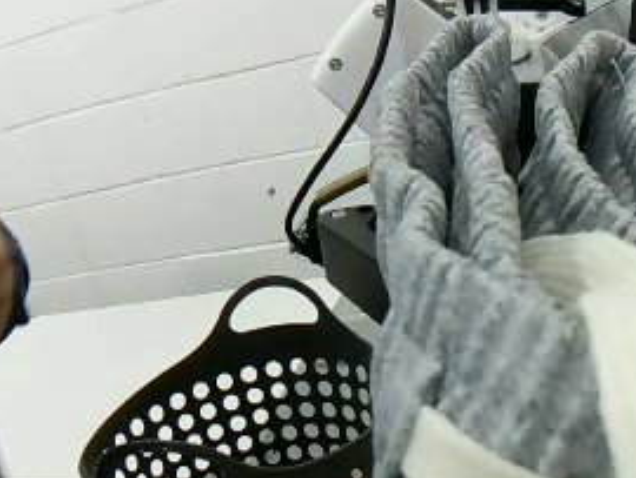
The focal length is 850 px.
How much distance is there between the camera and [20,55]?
1761mm

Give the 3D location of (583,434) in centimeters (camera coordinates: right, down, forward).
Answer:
(2.2, 1.6, 6.8)

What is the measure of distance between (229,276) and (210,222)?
0.398ft

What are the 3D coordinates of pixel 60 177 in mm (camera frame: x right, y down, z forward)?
(-569, -141, 1824)

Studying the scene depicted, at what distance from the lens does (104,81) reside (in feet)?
5.697

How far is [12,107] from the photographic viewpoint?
1.802 m

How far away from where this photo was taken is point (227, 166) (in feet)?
5.645

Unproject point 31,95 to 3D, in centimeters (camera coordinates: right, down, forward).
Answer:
(-62.7, -32.0, 178.4)

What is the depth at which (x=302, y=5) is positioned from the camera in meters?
1.604

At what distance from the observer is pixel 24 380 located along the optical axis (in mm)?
1273

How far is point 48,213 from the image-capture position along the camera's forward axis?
6.091 ft

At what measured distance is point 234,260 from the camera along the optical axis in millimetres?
1770

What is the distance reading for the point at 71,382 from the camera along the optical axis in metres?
1.222
